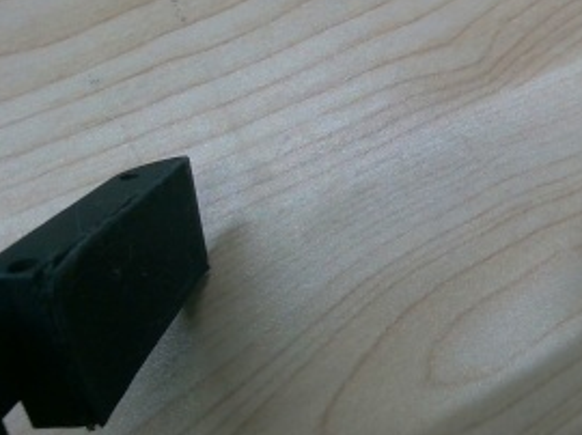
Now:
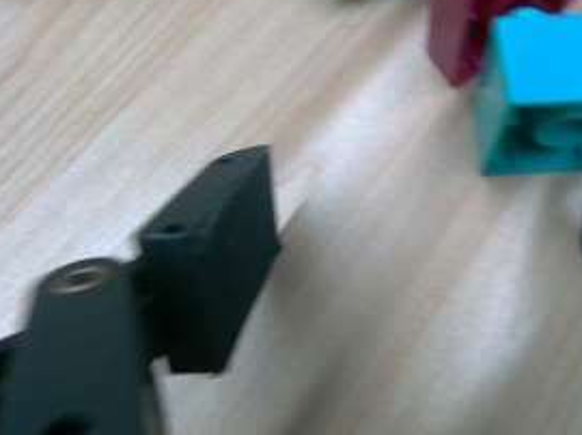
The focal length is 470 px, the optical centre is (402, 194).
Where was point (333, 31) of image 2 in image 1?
out of view
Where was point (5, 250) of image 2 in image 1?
out of view
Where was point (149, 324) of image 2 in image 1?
on the gripper
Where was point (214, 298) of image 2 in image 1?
on the gripper
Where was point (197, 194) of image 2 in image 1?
on the gripper
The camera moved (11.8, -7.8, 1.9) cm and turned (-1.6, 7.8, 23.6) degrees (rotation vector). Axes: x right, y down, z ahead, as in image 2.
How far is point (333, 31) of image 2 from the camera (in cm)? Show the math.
In image 1: out of view, so can't triangulate
Estimated depth ~ 12.4 cm
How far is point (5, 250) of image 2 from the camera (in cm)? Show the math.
In image 1: out of view, so can't triangulate
Estimated depth ~ 10.5 cm
